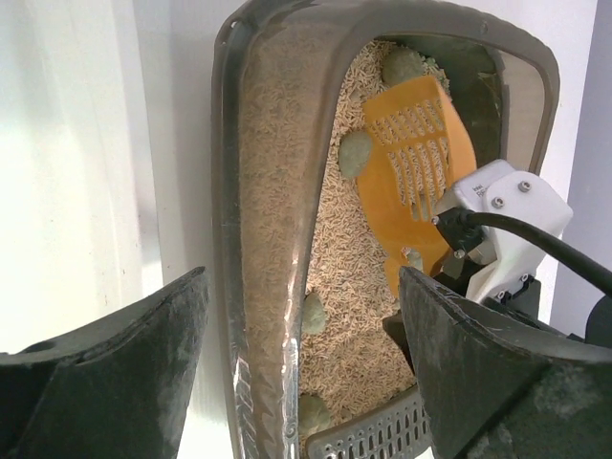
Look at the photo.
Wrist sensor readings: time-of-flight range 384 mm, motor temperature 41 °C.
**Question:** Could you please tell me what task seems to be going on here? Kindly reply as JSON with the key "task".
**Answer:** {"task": "scooping clumps out of a litter box"}

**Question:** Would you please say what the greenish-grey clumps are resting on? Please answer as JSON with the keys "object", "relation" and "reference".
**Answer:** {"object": "greenish-grey clumps", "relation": "on", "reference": "tan granules"}

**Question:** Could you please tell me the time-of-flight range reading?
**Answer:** 384 mm

**Question:** Which lies at the greater depth: the spot at pixel (259,226) or the orange slotted scoop near (411,163)? Answer in a sentence.
**Answer:** Of the spot at pixel (259,226) and the orange slotted scoop near (411,163), the one sitting further away is the orange slotted scoop near (411,163).

**Question:** How far from the camera would you say the spot at pixel (113,41) is? Answer in a sentence.
**Answer:** The picture puts the spot at pixel (113,41) at a depth of 0.133 meters.

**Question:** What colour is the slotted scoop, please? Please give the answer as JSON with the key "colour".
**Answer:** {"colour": "orange"}

